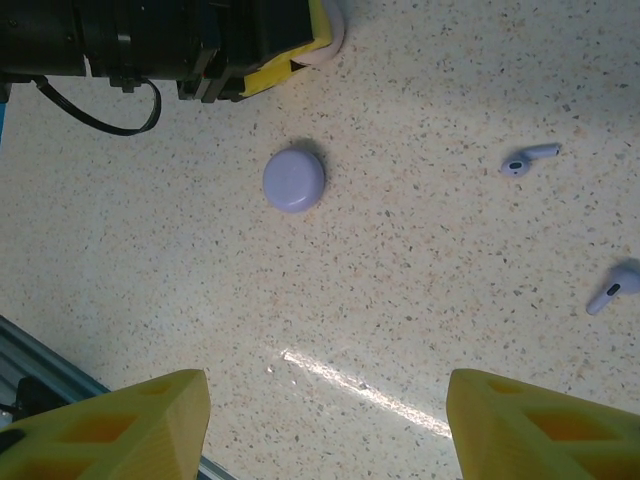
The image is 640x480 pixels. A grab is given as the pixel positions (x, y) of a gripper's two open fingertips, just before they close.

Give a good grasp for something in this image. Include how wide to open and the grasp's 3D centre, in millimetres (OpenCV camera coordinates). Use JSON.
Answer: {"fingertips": [[257, 197], [345, 163]], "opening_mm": 81, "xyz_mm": [-17, -48, 302]}

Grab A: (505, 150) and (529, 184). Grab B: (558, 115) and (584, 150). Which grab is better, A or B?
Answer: A

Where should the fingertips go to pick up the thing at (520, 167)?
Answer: [[500, 143], [540, 186]]

